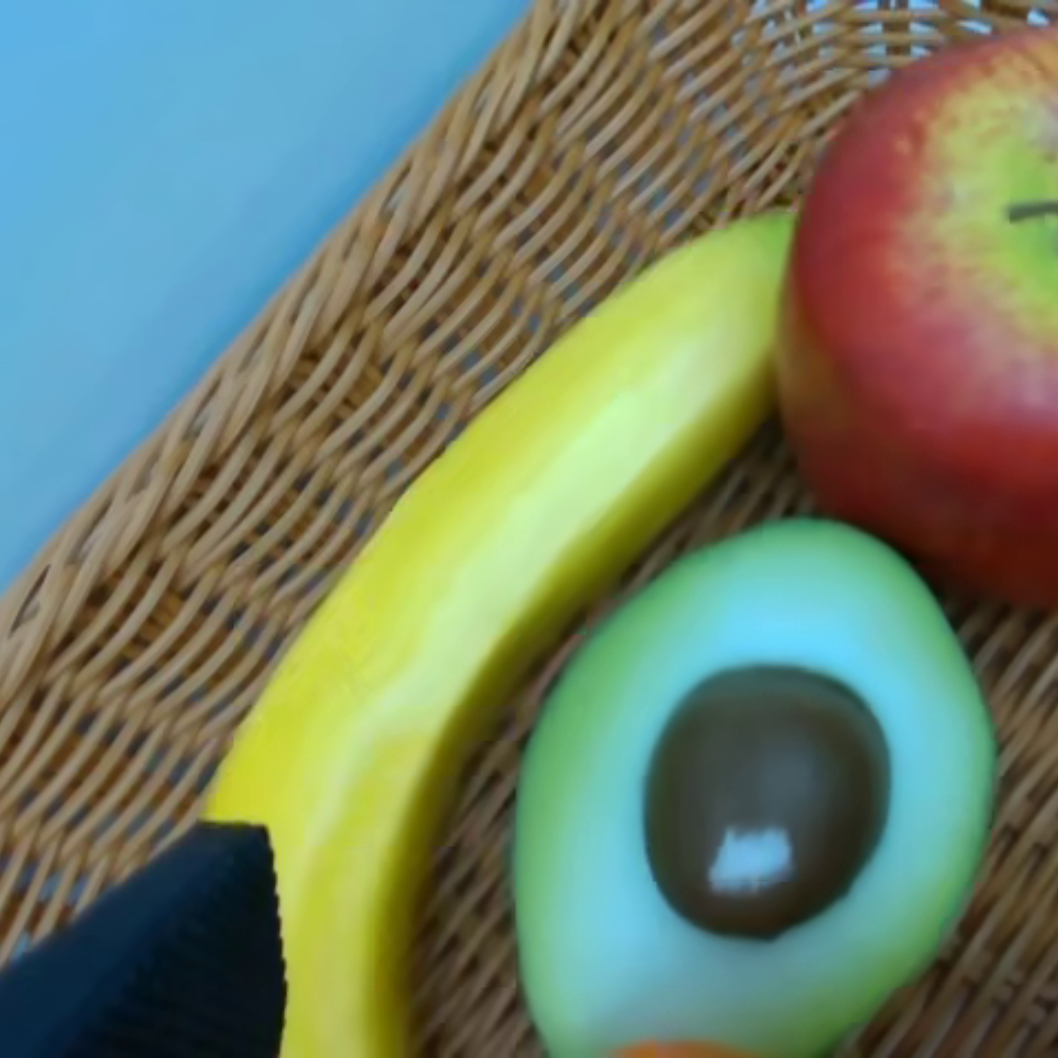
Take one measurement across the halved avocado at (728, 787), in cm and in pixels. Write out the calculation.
Real size ≈ 6.2 cm
Edge pixels: (519, 787), (992, 787)
Size in pixels = 992 - 519 = 473 px
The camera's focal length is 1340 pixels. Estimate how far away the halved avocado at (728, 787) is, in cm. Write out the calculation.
Distance from the camera = focal length × real size / size in pixels = 1340 × 6.2 / 473 = 17.6 cm
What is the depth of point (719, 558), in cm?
18.3
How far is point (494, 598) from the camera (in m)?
0.194
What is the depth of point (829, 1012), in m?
0.165
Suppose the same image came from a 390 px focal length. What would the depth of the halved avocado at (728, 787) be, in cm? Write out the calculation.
Distance from the camera = focal length × real size / size in pixels = 390 × 6.2 / 473 = 5.1 cm
